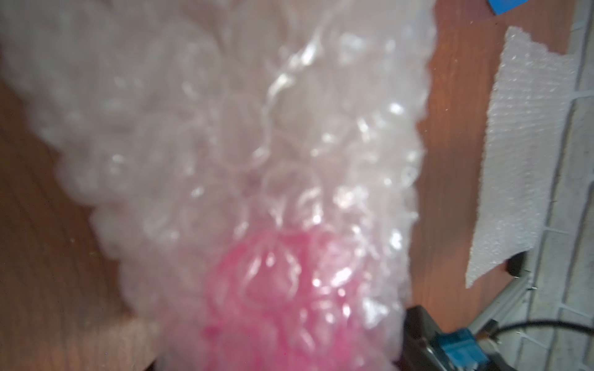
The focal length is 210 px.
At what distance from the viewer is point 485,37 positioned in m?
0.21

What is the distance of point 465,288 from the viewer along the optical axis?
29.0 cm

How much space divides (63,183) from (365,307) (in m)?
0.11

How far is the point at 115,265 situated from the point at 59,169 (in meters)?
0.04

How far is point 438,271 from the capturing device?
0.24 meters

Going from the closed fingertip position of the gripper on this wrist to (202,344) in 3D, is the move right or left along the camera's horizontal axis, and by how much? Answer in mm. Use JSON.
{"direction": "left", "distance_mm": 27}

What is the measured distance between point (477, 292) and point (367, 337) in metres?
0.37

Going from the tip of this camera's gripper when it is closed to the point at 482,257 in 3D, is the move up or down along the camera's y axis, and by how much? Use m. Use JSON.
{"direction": "down", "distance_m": 0.042}

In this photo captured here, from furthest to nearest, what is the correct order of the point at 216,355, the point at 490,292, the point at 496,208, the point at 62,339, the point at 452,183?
the point at 490,292 > the point at 496,208 > the point at 452,183 > the point at 62,339 > the point at 216,355

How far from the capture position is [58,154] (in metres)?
0.08

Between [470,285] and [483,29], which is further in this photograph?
[470,285]

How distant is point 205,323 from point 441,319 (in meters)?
0.32

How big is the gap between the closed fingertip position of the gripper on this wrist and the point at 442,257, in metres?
0.23

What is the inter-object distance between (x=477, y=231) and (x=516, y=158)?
0.12 m

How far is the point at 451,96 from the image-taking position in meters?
0.20

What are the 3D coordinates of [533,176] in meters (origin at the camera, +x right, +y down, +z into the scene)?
(0.404, -0.023, 0.348)

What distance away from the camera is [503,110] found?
25.3 centimetres

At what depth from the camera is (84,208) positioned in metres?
0.08

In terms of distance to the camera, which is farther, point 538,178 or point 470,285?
point 538,178

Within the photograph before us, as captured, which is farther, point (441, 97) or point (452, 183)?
point (452, 183)

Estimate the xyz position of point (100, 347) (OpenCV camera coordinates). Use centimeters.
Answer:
(-8.7, 6.6, 9.3)

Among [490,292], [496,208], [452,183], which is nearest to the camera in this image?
[452,183]

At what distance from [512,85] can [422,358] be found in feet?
1.01

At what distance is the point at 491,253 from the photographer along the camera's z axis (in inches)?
12.50

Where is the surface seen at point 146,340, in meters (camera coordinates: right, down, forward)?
(-0.072, 0.069, 0.102)

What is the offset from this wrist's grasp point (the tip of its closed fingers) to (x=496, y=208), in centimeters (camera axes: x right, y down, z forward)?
(28.8, -2.6, 19.9)

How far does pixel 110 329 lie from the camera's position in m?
0.09
